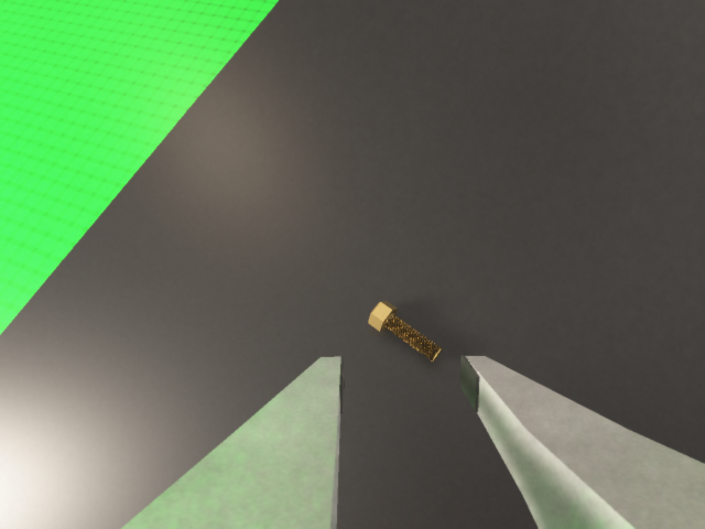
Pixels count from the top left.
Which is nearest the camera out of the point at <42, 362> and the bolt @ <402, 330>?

the bolt @ <402, 330>

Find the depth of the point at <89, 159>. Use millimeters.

It's 306 millimeters away.

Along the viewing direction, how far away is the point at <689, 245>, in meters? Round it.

It's about 0.21 meters away.

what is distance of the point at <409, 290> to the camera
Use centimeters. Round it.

23 centimeters.

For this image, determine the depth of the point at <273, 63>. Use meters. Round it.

0.32 meters or so.

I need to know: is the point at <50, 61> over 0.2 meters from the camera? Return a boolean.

True

